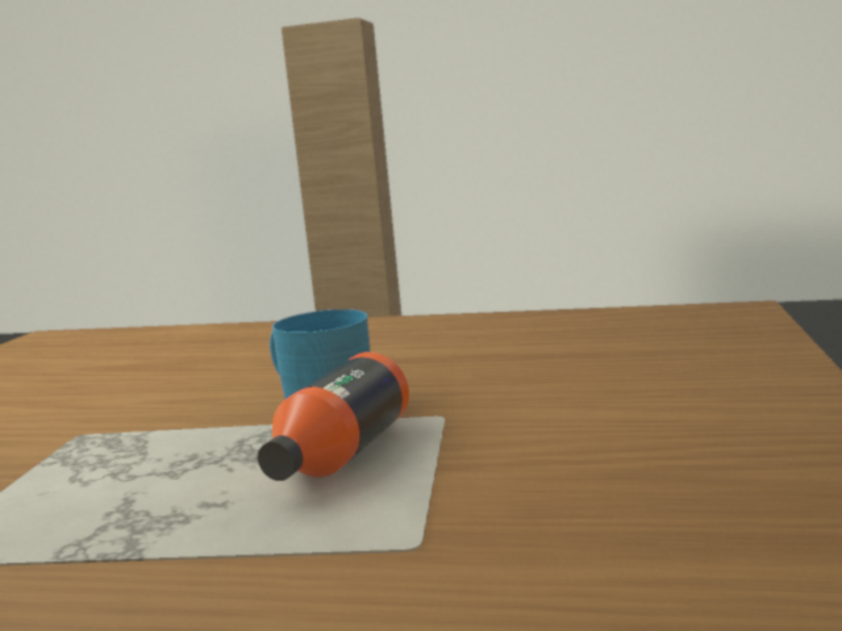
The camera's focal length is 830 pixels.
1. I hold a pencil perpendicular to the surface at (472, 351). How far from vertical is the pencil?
About 0°
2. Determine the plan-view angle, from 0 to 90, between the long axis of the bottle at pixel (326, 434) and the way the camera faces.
About 24°
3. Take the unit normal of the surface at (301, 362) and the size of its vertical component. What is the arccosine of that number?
About 89°
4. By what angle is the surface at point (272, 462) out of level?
About 90°
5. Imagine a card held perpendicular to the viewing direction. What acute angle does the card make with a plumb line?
About 13°
